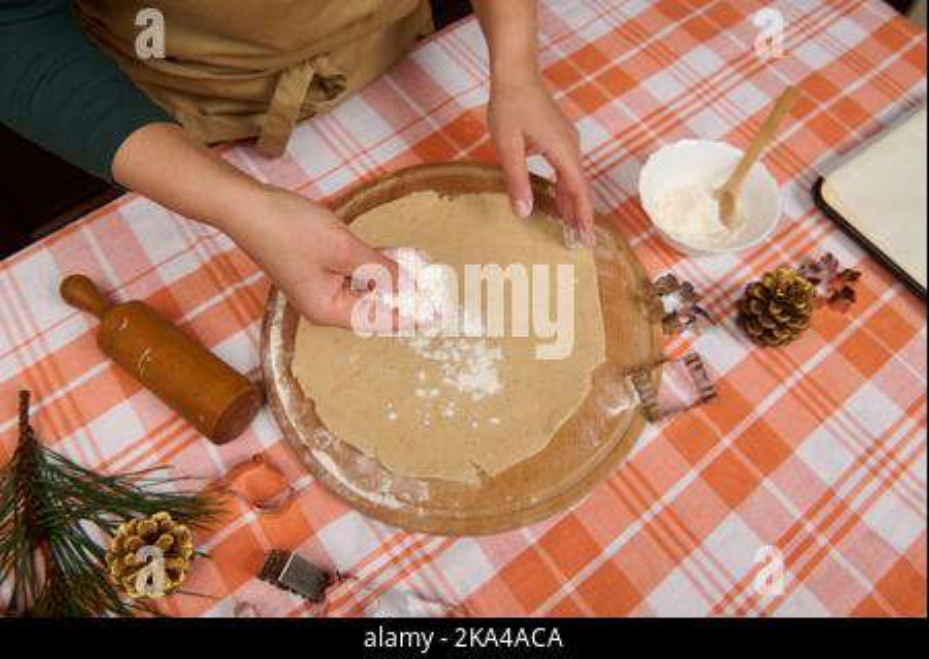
The camera is separated from the pine cone near [149, 538] by 0.66 m.
Measured along its longest side, the wooden rolling pin is about 0.19 m.
For the wooden rolling pin, the width is 0.05 m.
A grasp on the metal cookie cutter near [674, 387] requires a jaw opening of about 0.05 m.
